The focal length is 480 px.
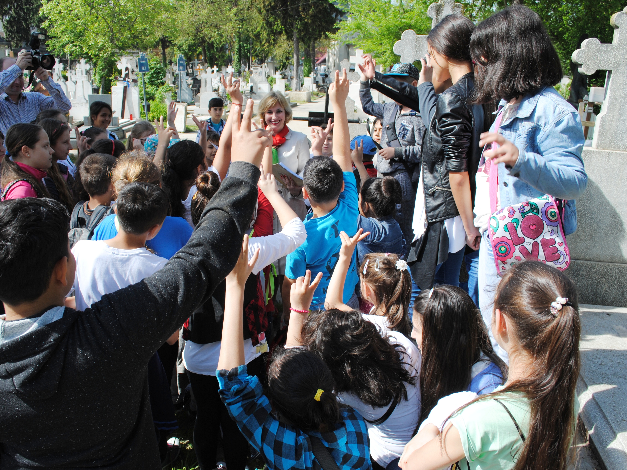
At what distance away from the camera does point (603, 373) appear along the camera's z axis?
9.11 ft

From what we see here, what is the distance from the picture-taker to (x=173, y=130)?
4.20m

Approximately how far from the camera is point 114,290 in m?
1.98

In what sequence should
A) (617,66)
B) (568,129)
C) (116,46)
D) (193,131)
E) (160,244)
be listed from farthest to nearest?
1. (116,46)
2. (193,131)
3. (617,66)
4. (160,244)
5. (568,129)

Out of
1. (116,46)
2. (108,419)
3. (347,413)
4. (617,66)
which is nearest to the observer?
(108,419)

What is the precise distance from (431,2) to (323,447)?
1667cm

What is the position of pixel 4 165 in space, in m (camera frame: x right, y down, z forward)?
(-2.00, -0.45, 3.04)

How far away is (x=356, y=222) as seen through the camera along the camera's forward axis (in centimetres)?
291

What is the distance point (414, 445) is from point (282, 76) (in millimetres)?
40299

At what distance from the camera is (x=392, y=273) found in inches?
97.0

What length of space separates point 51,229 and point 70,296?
3.87 feet

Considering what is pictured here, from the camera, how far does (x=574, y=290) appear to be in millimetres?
1500

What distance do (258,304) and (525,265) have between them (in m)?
1.24

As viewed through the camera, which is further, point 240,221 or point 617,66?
point 617,66

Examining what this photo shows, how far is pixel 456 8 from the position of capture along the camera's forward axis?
168 inches

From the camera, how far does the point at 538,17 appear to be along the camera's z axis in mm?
2083

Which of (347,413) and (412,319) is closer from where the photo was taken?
(347,413)

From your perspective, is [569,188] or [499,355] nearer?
[569,188]

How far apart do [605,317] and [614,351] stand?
62 centimetres

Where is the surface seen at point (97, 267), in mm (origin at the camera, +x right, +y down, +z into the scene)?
(-881, 130, 1918)

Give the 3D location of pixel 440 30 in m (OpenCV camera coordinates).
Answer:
(0.67, -1.08, 2.53)

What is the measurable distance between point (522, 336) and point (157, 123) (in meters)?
4.08

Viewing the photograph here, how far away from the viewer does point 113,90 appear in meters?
16.6
